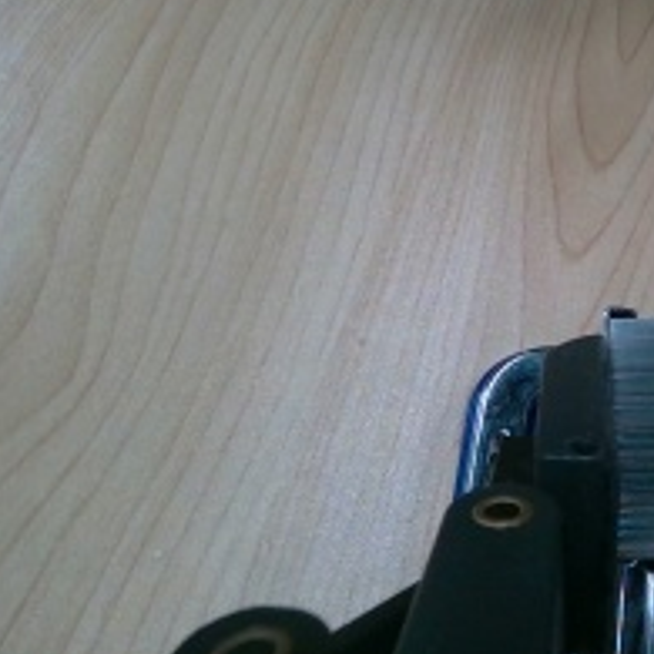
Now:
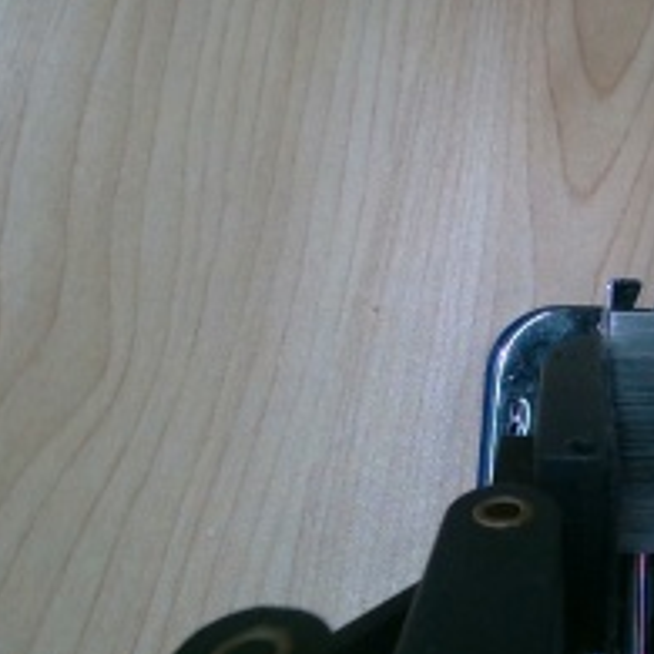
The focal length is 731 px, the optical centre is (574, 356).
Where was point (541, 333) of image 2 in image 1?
[529, 370]
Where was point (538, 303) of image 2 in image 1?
[524, 347]
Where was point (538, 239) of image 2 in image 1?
[528, 290]
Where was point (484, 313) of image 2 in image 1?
[470, 355]
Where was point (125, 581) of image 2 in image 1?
[53, 600]
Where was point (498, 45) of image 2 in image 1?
[503, 115]
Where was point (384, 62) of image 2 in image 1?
[394, 119]
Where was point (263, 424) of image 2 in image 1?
[230, 444]
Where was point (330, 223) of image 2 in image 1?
[324, 256]
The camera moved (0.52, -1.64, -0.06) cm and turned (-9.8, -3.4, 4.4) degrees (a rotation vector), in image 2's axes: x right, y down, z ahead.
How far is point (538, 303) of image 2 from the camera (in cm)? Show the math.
Same point in image 1: (524, 347)
Lens distortion: small
Without the rotation = (524, 347) rotated by (9.8, 3.4, -4.4) degrees = (562, 223)
Parallax in y = 223 - 303 = -80 px
Pixels from centre = 223 - 356 = -133 px
Depth = (focal length * move down - pixels from centre * move ahead) / parallax = (731 * (-1.64) - (-133) * (-0.06)) / (-80) = (-1198.84 - 7.98) / (-80) = -1206.82 / (-80) = 15.1 cm
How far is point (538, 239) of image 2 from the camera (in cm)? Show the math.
Same point in image 1: (528, 290)
Lens distortion: small
Without the rotation = (528, 290) rotated by (9.8, 3.4, -4.4) degrees = (561, 163)
Parallax in y = 163 - 239 = -76 px
Pixels from centre = 163 - 356 = -193 px
Depth = (focal length * move down - pixels from centre * move ahead) / parallax = (731 * (-1.64) - (-193) * (-0.06)) / (-76) = (-1198.84 - 11.58) / (-76) = -1210.42 / (-76) = 15.9 cm
